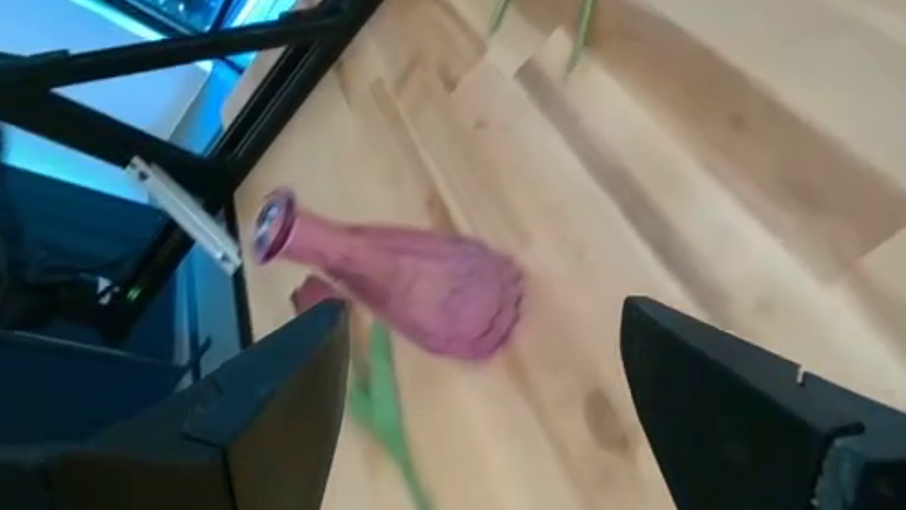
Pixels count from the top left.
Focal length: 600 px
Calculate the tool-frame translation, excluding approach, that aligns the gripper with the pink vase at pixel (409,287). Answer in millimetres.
24 mm left, then 80 mm down
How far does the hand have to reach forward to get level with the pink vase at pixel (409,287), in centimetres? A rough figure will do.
Roughly 17 cm
